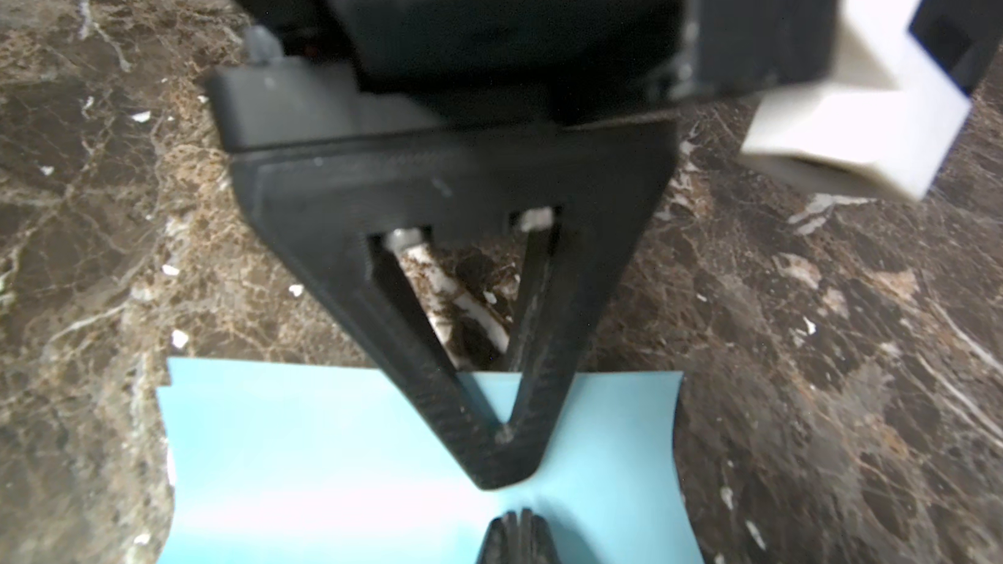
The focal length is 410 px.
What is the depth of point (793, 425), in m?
0.120
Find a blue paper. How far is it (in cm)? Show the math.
Pixel: (328, 527)
Endpoints: (176, 504), (683, 504)
Span in the image = 683 − 176 = 507 px
Actual span ≈ 12.7 cm
Depth = focal length × actual span ÷ span in the image = 410 × 12.7 ÷ 507 = 10.3 cm
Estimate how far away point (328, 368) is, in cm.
10.8
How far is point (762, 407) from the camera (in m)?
0.123
